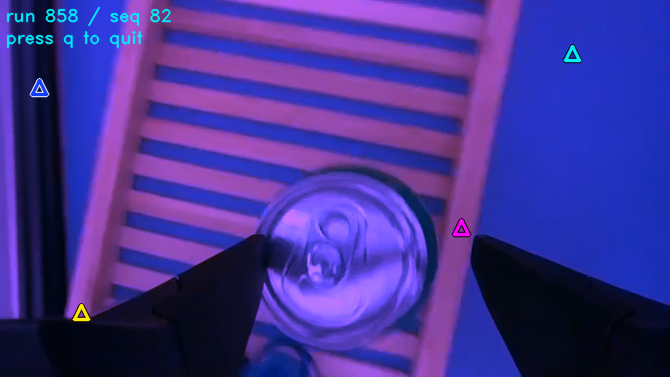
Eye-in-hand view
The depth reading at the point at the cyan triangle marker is 22 centimetres.
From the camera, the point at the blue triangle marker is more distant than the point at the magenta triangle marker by 4 centimetres.
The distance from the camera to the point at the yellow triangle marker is 23 centimetres.
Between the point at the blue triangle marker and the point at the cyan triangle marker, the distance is 38 centimetres.
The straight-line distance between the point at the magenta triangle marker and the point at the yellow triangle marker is 26 centimetres.
